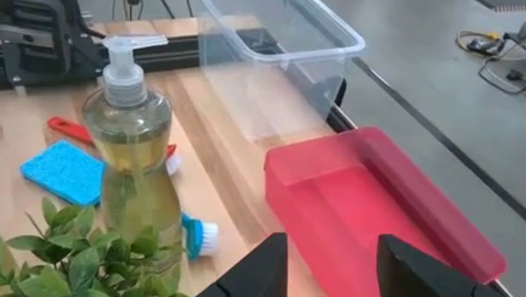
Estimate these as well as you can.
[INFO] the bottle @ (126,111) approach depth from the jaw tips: 18 centimeters
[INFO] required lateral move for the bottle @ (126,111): Left
